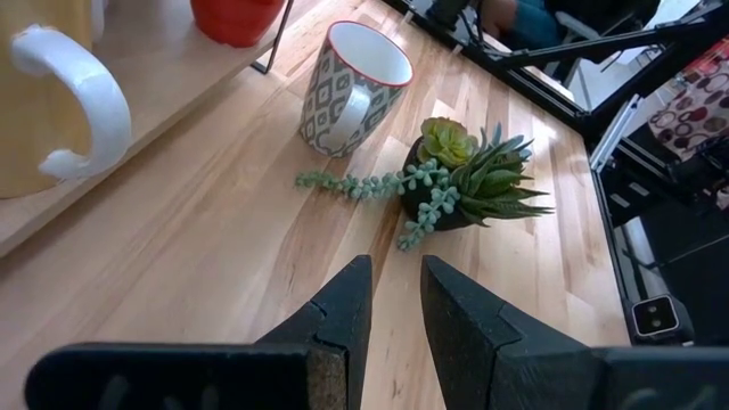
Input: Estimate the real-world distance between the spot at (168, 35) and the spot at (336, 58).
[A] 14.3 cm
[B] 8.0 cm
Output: A
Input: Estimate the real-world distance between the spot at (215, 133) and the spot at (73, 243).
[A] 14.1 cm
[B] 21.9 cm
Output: A
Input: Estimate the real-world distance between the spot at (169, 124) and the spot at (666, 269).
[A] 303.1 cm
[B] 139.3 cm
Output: A
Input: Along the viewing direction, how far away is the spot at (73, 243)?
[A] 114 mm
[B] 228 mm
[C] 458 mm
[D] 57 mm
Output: B
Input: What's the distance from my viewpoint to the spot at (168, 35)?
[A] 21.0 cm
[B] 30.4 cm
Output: B
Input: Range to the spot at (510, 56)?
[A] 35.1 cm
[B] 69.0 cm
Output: B
